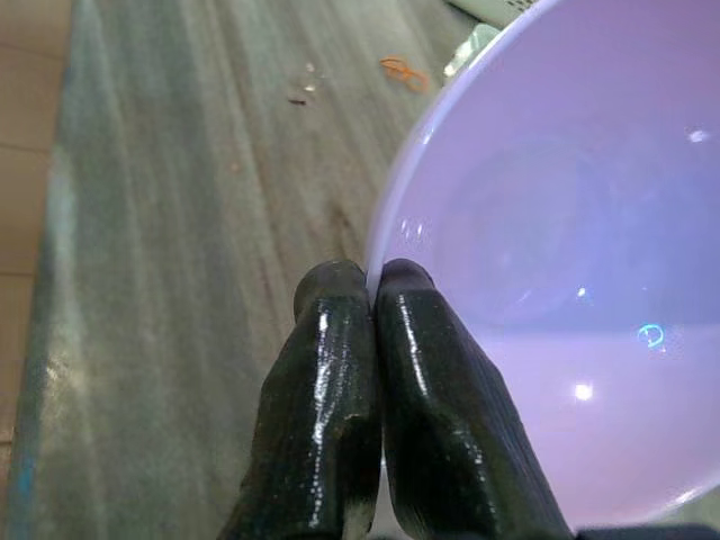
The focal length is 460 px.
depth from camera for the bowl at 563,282 Approx. 15.0 cm.
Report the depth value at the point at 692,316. Approx. 15.3 cm.
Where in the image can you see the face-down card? Not in this picture.
